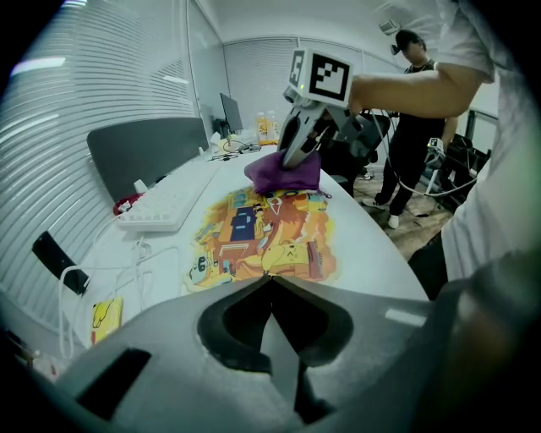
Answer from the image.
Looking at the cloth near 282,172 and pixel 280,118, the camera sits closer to the cloth near 282,172.
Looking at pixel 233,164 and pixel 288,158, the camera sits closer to pixel 288,158.
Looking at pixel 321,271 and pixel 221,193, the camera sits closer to pixel 321,271.
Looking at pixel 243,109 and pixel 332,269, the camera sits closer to pixel 332,269.
